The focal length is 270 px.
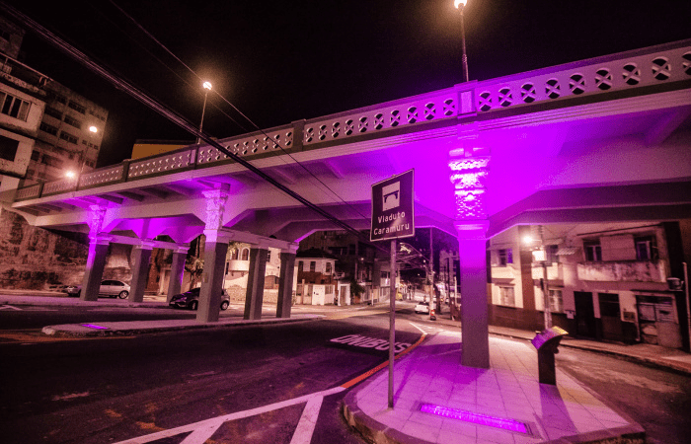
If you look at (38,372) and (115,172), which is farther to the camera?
(115,172)

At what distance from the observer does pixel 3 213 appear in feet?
66.8

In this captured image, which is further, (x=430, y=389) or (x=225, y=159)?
(x=225, y=159)

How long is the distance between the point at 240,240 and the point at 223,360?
6.79 m

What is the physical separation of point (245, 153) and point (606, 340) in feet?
66.8

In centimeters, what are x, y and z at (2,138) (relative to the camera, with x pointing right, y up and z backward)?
(-2749, 668, -2188)

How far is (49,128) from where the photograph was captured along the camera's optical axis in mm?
26625

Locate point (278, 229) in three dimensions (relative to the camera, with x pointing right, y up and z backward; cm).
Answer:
(-335, -37, -1373)

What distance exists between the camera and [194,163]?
11.2 metres

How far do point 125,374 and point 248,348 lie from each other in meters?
3.30

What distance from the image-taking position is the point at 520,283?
18469mm

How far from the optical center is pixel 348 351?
8742mm

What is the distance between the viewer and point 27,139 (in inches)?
916

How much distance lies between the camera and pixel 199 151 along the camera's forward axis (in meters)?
11.2

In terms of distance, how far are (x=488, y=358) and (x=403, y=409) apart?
12.6 ft

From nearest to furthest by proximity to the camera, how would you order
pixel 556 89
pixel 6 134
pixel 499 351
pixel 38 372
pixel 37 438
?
pixel 37 438
pixel 38 372
pixel 556 89
pixel 499 351
pixel 6 134

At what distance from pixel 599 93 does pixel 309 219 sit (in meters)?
10.4

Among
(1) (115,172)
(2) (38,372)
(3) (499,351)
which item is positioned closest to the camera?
(2) (38,372)

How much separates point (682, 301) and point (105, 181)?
28.3m

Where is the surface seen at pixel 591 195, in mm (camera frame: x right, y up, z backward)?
(7697, 817, -8531)

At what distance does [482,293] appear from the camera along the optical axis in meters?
6.81

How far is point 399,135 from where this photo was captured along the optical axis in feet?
24.7

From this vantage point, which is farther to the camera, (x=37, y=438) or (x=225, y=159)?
(x=225, y=159)
